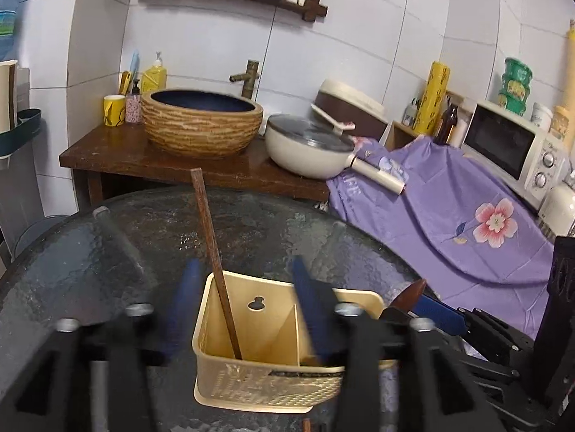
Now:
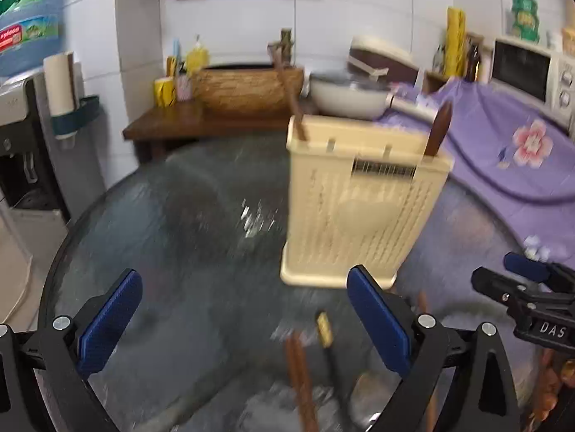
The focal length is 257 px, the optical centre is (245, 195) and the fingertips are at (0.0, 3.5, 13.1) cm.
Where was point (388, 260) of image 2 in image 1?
[306, 401]
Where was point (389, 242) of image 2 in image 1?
[306, 395]
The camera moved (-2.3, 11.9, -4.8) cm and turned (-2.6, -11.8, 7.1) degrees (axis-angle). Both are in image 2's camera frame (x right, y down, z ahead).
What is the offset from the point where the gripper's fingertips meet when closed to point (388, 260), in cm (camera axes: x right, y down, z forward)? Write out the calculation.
In image 1: (306, 401)
Lens distortion: too large to triangulate
Depth ≈ 22.4 cm
Right of the camera ≈ 14.5 cm
Down from the camera ≈ 6.6 cm
Offset = (right, down, depth) − fingertips = (14.5, 6.6, 22.4) − (0.0, 3.5, 13.1) = (14.5, 3.1, 9.3) cm
Would the fingertips close on that exact spot? no
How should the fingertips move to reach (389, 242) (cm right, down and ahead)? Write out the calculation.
In image 1: (306, 395)
Lens distortion: too large to triangulate
Depth ≈ 20.9 cm
Right of the camera ≈ 13.4 cm
Down from the camera ≈ 4.4 cm
Offset = (right, down, depth) − fingertips = (13.4, 4.4, 20.9) − (0.0, 3.5, 13.1) = (13.4, 0.9, 7.8) cm
Would the fingertips close on that exact spot? no
